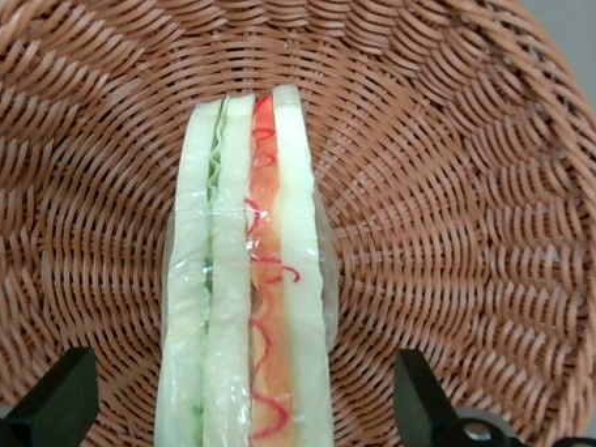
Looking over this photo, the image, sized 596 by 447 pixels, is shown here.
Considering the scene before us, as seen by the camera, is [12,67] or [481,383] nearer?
[12,67]

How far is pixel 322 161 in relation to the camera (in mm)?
236

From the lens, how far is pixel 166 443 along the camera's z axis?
14.2 centimetres

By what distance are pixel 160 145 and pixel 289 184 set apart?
3.69 inches

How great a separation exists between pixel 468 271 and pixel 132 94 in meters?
0.180

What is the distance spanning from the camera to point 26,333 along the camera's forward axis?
241 mm

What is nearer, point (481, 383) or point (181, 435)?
point (181, 435)

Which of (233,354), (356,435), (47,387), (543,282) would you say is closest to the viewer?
(47,387)

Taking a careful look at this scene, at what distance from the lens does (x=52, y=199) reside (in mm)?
239

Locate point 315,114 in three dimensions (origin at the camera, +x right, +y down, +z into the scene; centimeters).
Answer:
(0.8, -5.0, 23.1)

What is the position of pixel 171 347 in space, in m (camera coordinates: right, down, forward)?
(-0.037, 0.036, 0.150)

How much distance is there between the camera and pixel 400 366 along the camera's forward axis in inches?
5.49

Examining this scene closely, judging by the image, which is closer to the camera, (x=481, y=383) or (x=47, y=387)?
(x=47, y=387)

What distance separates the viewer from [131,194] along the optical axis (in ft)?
0.788

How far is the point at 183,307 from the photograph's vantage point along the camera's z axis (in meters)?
0.154

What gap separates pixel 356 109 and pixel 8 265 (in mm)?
178

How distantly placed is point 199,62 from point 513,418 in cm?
21.3

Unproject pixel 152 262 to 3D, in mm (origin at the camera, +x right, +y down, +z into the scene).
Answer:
(-70, 18, 244)

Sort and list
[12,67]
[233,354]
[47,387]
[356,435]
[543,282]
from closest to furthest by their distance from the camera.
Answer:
[47,387] → [233,354] → [12,67] → [543,282] → [356,435]

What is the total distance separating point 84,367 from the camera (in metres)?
0.141

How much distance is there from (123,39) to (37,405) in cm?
15.6

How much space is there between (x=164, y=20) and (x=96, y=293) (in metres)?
0.132

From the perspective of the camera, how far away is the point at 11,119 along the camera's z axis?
20.8 centimetres
